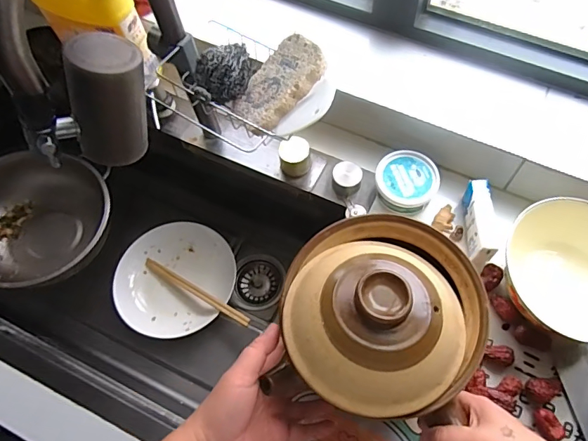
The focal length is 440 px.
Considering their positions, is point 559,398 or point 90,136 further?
point 559,398

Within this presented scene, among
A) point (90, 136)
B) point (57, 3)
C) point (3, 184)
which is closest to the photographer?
point (90, 136)

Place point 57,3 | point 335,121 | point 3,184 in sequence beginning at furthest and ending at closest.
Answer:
point 3,184 > point 335,121 > point 57,3

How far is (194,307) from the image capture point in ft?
2.54

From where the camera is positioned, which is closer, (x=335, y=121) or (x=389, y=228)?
(x=389, y=228)

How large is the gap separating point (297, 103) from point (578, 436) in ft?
1.64

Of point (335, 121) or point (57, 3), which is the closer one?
point (57, 3)

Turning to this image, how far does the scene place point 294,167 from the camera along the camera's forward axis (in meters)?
0.65

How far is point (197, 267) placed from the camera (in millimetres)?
807

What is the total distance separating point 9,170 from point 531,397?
2.949 feet

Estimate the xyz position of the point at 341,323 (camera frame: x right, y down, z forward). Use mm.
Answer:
(42, 86, 364)

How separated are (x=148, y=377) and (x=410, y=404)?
543 mm

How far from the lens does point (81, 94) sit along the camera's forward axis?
392mm

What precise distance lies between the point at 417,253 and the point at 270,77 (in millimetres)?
256

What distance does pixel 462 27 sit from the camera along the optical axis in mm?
631

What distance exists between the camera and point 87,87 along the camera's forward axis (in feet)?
1.27

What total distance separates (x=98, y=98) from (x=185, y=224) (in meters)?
0.44

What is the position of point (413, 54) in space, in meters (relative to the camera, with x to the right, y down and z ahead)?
(0.185, -0.253, 0.645)

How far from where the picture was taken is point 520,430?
1.132ft

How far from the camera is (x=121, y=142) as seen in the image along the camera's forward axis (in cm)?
43.7

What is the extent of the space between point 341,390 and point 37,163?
2.479 feet

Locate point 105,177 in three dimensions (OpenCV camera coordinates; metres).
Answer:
(-0.327, -0.077, 0.809)

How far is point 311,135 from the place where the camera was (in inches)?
28.40
